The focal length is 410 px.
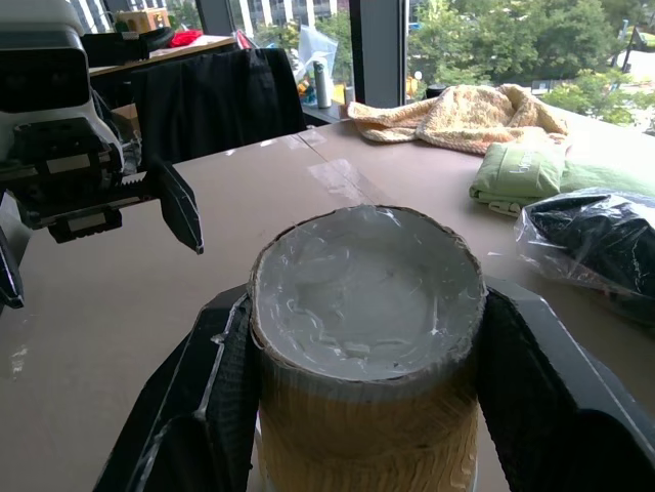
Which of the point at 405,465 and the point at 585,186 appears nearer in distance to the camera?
the point at 405,465

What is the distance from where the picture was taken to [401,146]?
597 mm

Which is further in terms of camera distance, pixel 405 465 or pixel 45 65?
pixel 45 65

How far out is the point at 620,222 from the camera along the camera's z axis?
11.36 inches

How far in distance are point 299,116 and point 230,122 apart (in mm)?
173

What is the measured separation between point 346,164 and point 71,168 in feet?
1.307

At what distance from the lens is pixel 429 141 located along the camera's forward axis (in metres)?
0.586

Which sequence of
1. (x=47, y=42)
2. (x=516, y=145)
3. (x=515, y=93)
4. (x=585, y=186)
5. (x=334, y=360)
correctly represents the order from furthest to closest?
(x=515, y=93)
(x=516, y=145)
(x=585, y=186)
(x=47, y=42)
(x=334, y=360)

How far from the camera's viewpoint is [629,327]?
29.3 cm

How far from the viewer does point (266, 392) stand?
0.081 meters

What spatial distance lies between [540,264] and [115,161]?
0.307 meters

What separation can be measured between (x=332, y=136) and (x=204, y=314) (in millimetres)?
604

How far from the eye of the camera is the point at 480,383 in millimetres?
82

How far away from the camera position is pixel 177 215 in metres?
0.214

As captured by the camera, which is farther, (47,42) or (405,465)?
(47,42)

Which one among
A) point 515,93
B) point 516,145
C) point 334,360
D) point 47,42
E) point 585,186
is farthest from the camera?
point 515,93

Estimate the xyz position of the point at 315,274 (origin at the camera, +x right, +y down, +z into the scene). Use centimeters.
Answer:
(-0.2, 0.7, 9.4)

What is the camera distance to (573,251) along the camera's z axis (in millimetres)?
308

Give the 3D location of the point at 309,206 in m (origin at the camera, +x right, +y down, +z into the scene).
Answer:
(-0.016, -0.045, 0.483)

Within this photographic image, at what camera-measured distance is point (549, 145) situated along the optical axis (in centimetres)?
46.9

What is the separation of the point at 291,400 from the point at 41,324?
40.5 cm

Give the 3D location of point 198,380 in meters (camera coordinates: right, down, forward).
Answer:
(-0.019, 0.020, 0.061)
